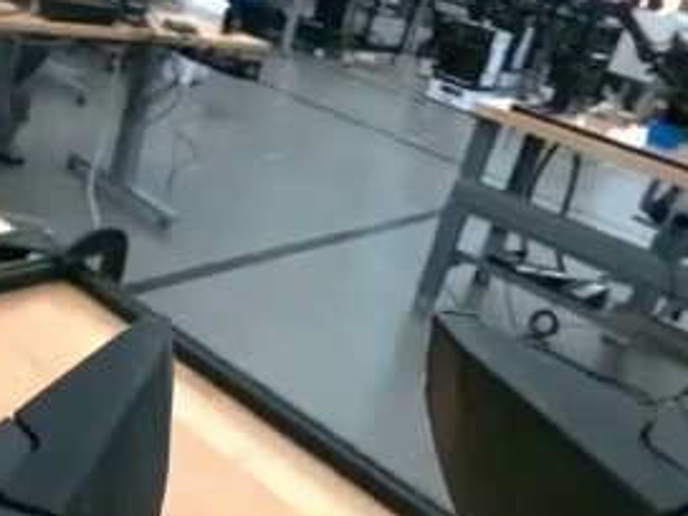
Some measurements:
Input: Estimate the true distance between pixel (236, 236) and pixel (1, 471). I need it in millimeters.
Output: 3395mm
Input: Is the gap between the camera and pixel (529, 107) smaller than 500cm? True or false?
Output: True
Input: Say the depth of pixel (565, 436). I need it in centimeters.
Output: 7.5cm
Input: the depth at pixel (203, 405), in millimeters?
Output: 704mm
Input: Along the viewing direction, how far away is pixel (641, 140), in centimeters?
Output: 291.1cm
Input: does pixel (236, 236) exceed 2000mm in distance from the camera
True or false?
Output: True
